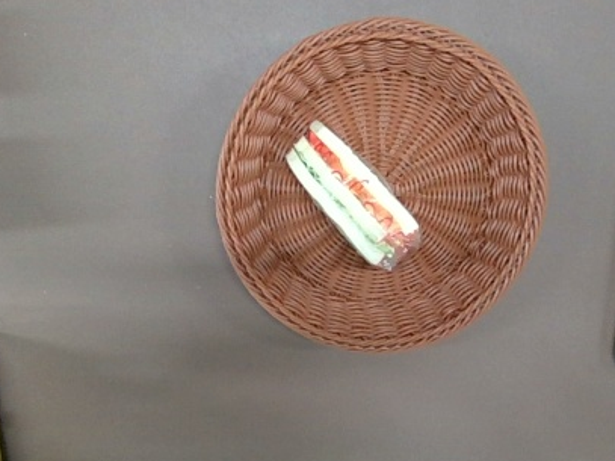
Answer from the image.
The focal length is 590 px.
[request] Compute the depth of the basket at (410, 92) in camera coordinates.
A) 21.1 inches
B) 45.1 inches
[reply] A) 21.1 inches
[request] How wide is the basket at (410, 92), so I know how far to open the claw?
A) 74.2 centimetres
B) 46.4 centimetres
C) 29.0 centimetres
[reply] C) 29.0 centimetres
